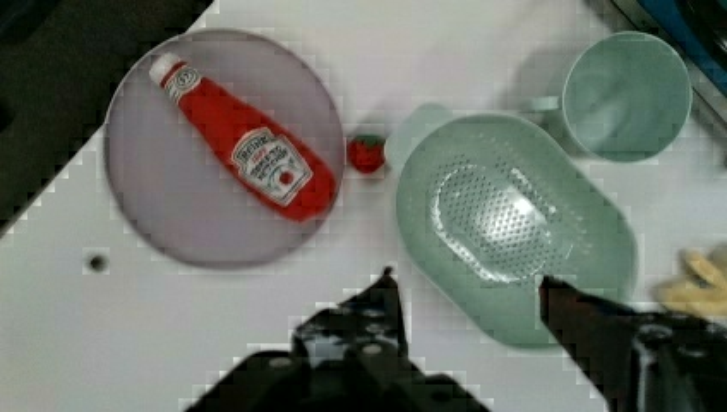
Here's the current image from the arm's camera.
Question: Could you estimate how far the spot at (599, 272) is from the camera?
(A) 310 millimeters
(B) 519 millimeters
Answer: (B) 519 millimeters

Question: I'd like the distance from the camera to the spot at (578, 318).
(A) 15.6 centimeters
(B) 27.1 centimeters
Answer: (A) 15.6 centimeters

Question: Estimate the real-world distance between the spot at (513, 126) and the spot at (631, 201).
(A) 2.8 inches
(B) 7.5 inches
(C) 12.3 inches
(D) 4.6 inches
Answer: (B) 7.5 inches

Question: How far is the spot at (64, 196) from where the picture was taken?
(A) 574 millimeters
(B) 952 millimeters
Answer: (A) 574 millimeters

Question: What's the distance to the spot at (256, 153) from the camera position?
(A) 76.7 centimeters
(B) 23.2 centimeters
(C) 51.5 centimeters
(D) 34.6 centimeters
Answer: (C) 51.5 centimeters

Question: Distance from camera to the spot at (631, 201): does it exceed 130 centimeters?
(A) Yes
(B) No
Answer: (B) No

